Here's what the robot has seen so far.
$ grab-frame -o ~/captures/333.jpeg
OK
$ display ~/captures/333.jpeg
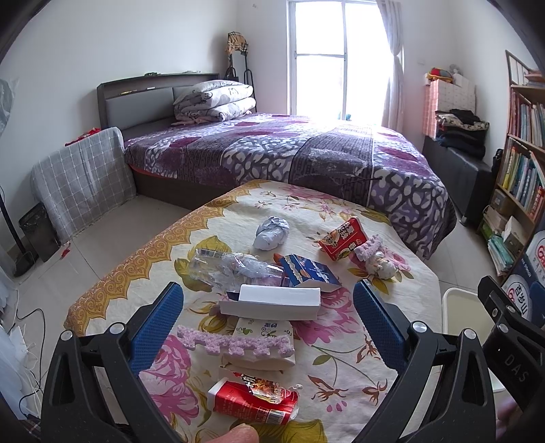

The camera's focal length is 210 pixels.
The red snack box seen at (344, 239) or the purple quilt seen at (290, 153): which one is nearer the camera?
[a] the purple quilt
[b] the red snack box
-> b
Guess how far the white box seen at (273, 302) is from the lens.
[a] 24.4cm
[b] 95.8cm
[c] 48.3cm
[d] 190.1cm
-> a
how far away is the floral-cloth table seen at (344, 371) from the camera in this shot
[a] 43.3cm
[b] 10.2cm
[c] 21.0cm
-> c
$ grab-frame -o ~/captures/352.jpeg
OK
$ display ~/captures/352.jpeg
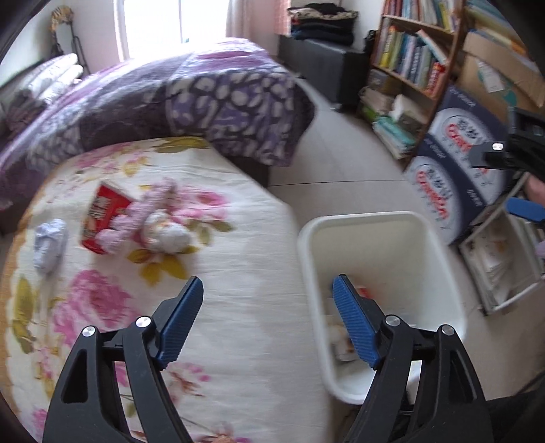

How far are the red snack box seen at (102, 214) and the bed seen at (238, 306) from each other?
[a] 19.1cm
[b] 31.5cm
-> a
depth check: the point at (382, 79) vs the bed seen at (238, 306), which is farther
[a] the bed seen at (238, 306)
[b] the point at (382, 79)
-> b
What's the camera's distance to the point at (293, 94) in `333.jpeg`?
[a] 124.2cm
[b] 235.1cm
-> b
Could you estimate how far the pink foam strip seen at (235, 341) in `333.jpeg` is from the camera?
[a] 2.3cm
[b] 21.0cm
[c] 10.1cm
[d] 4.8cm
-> b
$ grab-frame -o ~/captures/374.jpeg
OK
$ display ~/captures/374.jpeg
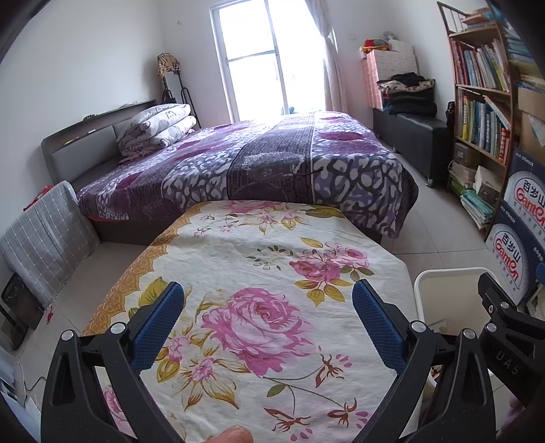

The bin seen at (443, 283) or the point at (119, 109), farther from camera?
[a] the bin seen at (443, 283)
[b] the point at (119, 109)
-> b
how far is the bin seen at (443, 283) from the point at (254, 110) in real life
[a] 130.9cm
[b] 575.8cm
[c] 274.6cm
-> c
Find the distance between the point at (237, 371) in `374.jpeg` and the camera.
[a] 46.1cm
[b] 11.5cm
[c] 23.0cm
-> c
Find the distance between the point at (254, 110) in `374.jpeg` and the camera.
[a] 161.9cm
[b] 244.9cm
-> b
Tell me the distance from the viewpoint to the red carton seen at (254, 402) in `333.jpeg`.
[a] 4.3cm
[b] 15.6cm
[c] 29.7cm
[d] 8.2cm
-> b
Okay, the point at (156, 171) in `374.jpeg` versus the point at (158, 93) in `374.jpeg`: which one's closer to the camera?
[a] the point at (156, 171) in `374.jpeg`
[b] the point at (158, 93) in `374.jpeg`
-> a
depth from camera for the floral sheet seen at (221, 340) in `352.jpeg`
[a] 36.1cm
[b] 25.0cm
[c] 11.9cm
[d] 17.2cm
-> d
